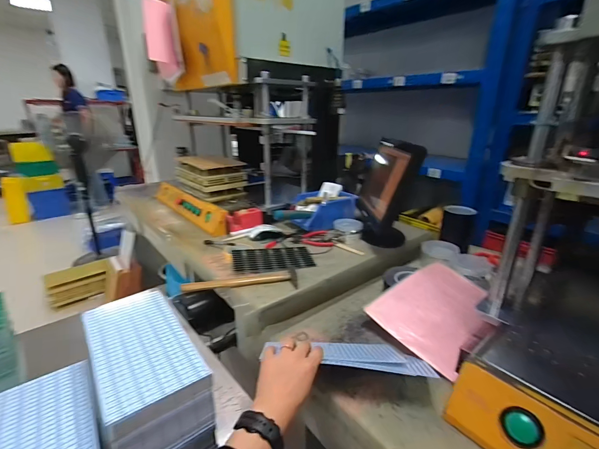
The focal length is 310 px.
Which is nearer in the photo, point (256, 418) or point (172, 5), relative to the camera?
point (256, 418)

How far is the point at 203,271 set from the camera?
85.6 centimetres

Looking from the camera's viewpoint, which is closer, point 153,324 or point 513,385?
point 513,385

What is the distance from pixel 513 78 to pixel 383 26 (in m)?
0.886

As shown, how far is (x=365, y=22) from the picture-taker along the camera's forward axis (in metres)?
1.918

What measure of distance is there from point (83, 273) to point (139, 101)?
1.168m

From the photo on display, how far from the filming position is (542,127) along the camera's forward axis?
46.1 cm

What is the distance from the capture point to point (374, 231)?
98.4 centimetres

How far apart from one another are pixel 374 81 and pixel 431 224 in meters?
1.001

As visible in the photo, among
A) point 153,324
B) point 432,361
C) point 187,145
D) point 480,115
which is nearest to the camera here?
point 153,324

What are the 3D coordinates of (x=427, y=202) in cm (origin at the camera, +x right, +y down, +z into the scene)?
(77.5, -13.2, 185.4)

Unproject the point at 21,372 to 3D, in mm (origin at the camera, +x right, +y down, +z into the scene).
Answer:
(-561, 301, 612)

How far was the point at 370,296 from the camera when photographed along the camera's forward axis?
750 millimetres

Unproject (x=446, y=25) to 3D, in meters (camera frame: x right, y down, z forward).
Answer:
(0.774, -1.047, 1.617)

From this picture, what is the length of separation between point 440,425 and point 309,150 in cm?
98.7

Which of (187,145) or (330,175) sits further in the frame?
(187,145)

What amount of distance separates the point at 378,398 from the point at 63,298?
7.171 ft

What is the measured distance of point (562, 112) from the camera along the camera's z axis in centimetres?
58.4

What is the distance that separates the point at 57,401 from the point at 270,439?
345mm

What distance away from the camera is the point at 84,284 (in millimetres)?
2000

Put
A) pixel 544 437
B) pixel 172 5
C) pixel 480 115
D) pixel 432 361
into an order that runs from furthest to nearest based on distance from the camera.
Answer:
1. pixel 480 115
2. pixel 172 5
3. pixel 432 361
4. pixel 544 437

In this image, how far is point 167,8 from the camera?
1.088 m

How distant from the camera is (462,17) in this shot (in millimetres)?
1540
